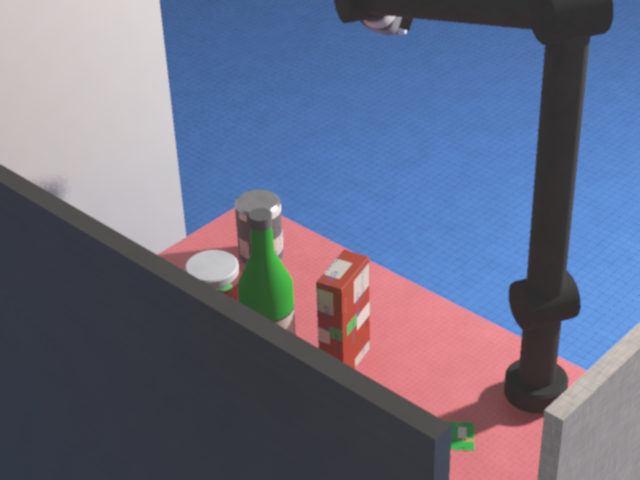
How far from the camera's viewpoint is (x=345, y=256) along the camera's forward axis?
175.5cm

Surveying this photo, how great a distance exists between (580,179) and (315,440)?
269.2 centimetres

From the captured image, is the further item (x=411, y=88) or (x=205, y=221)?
(x=411, y=88)

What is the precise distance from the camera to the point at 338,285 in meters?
1.702

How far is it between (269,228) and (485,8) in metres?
0.395

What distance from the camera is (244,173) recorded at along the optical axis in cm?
366.6

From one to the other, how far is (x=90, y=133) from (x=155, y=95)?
150 millimetres

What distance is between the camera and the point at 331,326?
1.743m

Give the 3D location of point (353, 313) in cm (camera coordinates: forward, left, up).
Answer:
(175.7, -4.7, -10.4)

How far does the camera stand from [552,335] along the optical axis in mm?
1670

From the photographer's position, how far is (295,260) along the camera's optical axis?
2.039 m

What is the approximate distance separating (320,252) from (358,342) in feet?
0.941

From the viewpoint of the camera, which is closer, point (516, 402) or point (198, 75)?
point (516, 402)

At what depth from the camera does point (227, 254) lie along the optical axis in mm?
1839

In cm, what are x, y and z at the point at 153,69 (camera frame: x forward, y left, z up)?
(217.8, 29.3, 30.0)

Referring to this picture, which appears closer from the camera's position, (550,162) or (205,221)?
(550,162)

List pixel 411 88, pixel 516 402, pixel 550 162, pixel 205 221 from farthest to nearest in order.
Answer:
pixel 411 88, pixel 205 221, pixel 516 402, pixel 550 162

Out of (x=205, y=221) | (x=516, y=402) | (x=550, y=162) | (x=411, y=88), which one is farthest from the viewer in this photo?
(x=411, y=88)

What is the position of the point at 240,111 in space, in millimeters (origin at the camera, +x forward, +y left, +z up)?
(3966, 255, 411)

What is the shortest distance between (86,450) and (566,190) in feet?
2.155

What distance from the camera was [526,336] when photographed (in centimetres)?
168.3

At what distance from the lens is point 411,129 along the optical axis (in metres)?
3.843

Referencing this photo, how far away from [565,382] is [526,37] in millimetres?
2777
